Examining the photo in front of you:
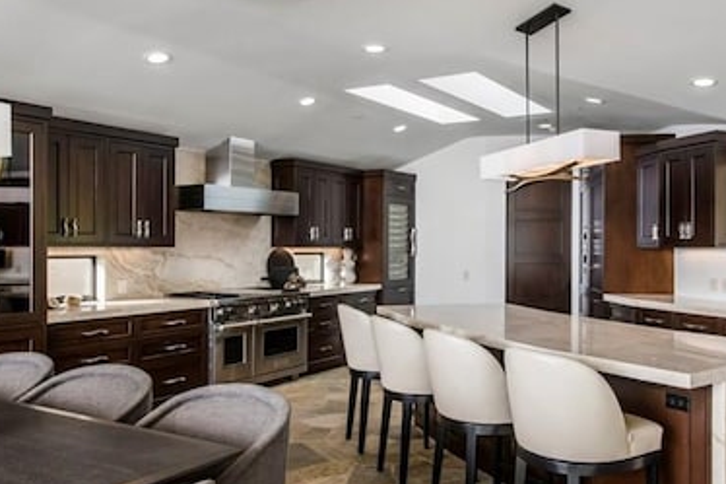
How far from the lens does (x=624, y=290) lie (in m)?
6.11

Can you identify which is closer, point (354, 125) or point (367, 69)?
point (367, 69)

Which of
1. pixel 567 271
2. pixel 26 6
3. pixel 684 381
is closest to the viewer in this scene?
pixel 684 381

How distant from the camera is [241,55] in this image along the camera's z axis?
456cm

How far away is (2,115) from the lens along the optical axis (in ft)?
7.39

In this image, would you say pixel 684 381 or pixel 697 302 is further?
pixel 697 302

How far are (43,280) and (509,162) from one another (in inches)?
125

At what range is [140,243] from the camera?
224 inches

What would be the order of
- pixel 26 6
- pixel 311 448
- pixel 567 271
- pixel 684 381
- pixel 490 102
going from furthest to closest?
1. pixel 567 271
2. pixel 490 102
3. pixel 311 448
4. pixel 26 6
5. pixel 684 381

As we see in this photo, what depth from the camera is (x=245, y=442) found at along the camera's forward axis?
6.83 ft

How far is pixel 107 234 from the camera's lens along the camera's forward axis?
5.43 meters

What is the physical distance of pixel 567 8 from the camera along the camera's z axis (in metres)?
3.36

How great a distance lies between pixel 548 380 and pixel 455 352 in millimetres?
621

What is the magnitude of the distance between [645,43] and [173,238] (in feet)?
13.5

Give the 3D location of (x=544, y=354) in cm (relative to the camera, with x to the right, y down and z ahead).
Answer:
(70, 43, 247)

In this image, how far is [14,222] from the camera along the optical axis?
182 inches

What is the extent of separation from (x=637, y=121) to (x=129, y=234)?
14.8ft

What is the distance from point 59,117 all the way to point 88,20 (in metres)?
1.45

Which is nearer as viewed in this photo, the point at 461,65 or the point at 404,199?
the point at 461,65

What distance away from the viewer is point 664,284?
5995mm

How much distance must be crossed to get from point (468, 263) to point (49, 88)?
4.72 metres

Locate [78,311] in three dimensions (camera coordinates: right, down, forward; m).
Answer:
(-2.03, 0.51, 5.06)

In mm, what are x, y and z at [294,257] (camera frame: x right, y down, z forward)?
(-741, 172, 7482)
